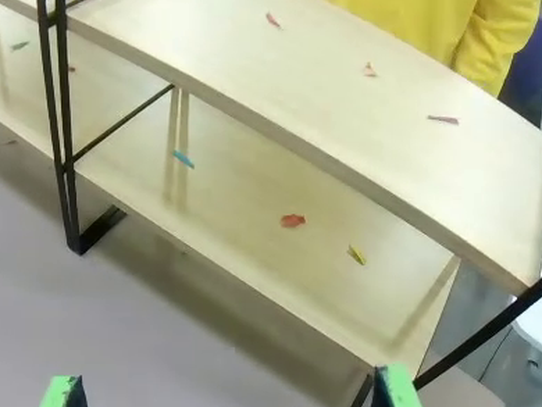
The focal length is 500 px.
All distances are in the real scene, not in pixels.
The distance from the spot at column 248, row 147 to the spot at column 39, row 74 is 27.9cm.
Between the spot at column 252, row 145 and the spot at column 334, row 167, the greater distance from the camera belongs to the spot at column 252, row 145.
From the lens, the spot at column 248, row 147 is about 56.5cm away.
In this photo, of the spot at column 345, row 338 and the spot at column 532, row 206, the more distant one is the spot at column 345, row 338.
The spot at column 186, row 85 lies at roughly 34.3cm from the camera.
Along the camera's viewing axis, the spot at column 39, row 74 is 56.9cm out.
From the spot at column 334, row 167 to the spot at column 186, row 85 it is 11.7cm.
